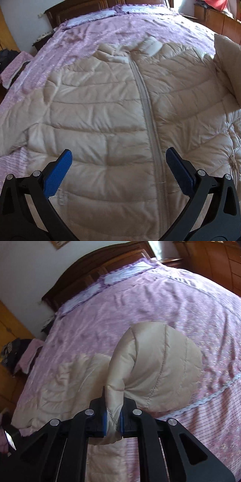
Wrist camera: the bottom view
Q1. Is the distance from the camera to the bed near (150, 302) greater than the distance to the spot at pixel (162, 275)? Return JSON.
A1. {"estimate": false}

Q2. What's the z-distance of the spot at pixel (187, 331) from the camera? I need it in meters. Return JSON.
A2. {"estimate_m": 0.292}

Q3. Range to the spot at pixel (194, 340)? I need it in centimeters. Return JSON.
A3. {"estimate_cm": 26.5}

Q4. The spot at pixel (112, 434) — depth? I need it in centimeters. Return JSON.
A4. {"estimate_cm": 7.4}

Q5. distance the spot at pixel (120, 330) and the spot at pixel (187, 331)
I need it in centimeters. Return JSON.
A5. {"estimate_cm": 26.1}

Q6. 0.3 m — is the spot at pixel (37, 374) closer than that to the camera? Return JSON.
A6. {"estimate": false}

